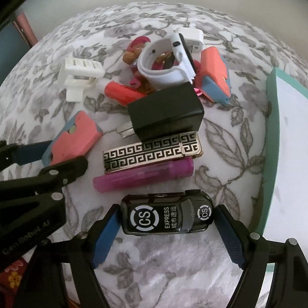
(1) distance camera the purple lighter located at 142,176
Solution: 10.7 cm
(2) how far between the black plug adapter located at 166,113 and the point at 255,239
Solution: 9.5 cm
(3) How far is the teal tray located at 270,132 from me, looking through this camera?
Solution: 10.9 cm
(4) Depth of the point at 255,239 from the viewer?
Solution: 5.4 cm
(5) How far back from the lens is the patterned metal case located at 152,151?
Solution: 11.2 cm
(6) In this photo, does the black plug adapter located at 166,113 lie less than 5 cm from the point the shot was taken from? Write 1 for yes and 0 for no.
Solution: 0
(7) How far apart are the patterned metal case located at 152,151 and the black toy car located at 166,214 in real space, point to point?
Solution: 4.8 cm
